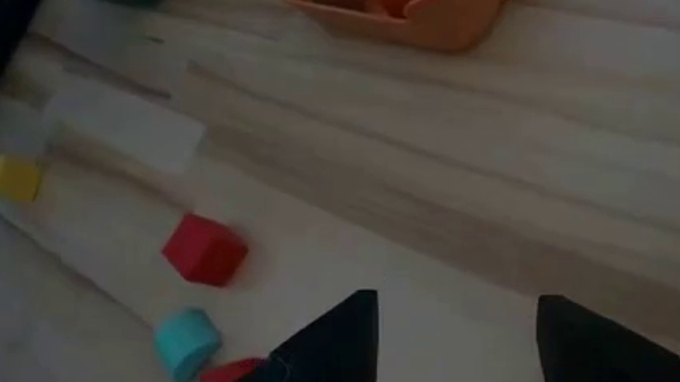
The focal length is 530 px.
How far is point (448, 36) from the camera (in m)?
0.28
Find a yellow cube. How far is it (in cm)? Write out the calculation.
Location: (10, 176)
Endpoints: (5, 197), (13, 158)
Apparent span = √((13 - 5)² + (197 - 158)²) = 40 px
True span ≈ 3.2 cm
Distance from the camera = focal length · true span / apparent span = 530 · 3.2 / 40 = 42.4 cm
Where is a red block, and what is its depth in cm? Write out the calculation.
Location: (207, 250)
Endpoints: (174, 231), (234, 271)
Apparent span = √((234 - 174)² + (271 - 231)²) = 72 px
True span ≈ 4.1 cm
Distance from the camera = focal length · true span / apparent span = 530 · 4.1 / 72 = 30.2 cm
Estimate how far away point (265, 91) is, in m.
0.35
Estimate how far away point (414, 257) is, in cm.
27.3
